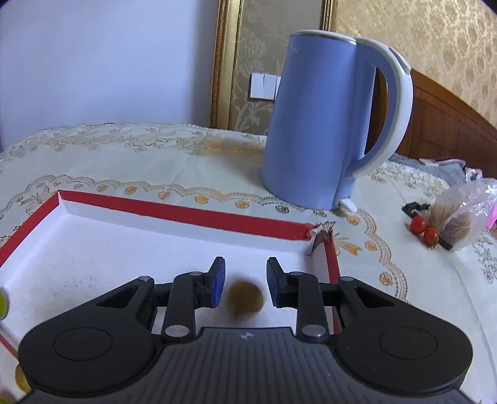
How wide do my fingers need to spread to hold the small round brown fruit (centimeters)?
Probably around 3.0cm.
Find the distance between the small round brown fruit and the camera. [centimeters]
About 18.3cm from the camera.
